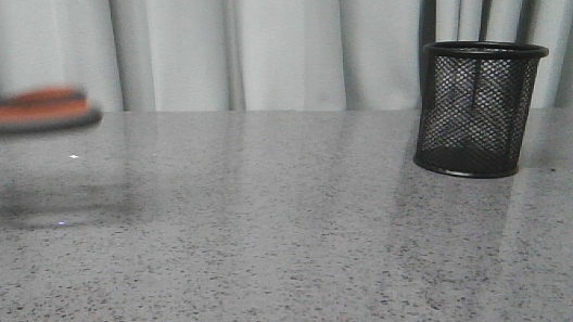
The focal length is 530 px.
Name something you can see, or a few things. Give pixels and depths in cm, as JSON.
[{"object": "black mesh pen bucket", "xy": [476, 129], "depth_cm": 40.9}]
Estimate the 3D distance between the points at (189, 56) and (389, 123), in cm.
28.1
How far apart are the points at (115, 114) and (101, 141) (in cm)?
3.9
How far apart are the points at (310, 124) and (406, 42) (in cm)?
15.8
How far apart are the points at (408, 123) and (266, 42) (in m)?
0.222
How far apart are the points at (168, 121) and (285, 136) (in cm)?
15.1
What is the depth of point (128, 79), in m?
0.705
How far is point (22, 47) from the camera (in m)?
0.688
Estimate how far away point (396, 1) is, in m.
0.658
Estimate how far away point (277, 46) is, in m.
0.647
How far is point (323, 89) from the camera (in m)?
0.657
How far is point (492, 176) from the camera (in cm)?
42.0
